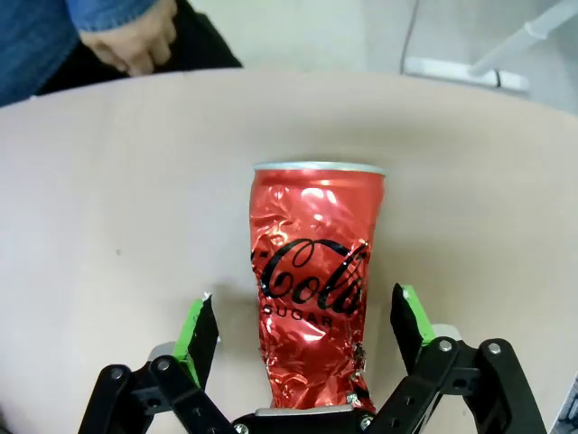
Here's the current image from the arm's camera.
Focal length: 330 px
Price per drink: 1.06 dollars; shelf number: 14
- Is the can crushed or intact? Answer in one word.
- Crushed
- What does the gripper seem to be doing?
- It seems to be reaching for a drink can on the table.
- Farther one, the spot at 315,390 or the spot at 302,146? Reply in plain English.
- It would be the spot at 302,146.
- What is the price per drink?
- The price per drink is 1.06 dollars.
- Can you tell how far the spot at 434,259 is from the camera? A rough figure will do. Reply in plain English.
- 6 inches, roughly.
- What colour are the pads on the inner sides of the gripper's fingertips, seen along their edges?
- Bright green and black
